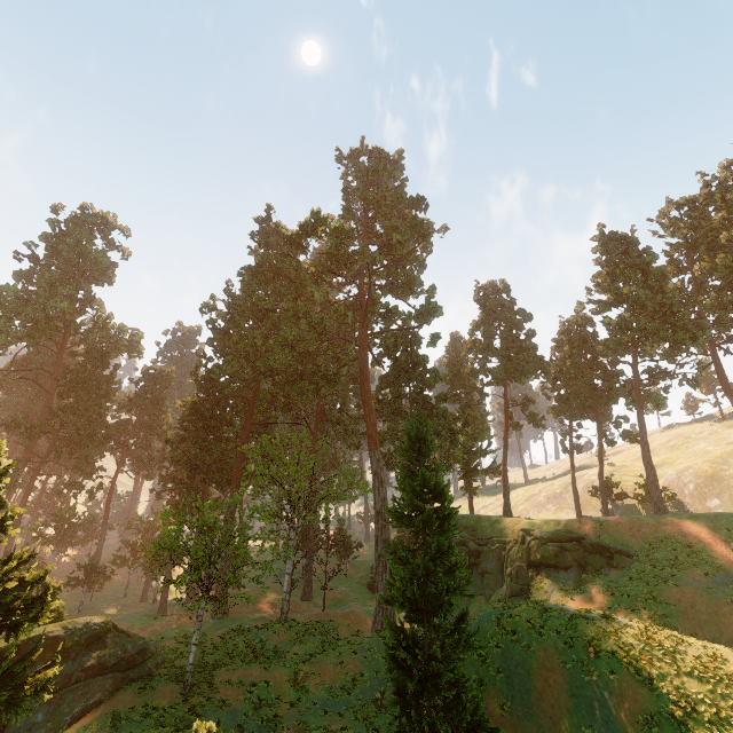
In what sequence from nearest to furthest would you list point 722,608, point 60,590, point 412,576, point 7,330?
point 412,576, point 722,608, point 60,590, point 7,330

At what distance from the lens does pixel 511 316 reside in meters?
45.4

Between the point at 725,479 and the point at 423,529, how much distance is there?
4412cm

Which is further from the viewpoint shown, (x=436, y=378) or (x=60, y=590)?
(x=436, y=378)

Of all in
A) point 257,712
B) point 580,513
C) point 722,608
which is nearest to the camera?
point 257,712

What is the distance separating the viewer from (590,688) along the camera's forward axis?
17109 mm

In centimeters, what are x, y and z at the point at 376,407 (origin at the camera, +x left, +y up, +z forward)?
(-104, -435, 3925)

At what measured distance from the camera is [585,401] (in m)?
42.3

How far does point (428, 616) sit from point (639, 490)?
4619 cm

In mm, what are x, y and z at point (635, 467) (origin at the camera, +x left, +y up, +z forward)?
(-40763, -15384, 55625)

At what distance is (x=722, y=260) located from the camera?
37344mm

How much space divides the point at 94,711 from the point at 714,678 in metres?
29.5

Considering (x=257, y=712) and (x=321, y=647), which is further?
(x=321, y=647)

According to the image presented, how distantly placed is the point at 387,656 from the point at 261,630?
18.5m

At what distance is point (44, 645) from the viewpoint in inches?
779

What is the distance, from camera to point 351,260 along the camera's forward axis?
37656mm

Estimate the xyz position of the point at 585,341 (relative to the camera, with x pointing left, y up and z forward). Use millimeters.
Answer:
(-26443, 2969, 44188)

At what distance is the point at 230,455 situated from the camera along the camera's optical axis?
135 feet

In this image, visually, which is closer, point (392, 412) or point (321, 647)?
point (321, 647)

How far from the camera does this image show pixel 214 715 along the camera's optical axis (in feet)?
60.7

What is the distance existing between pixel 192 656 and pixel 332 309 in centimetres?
2646

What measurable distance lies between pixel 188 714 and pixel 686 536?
34.3 meters

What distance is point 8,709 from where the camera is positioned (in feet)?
37.1
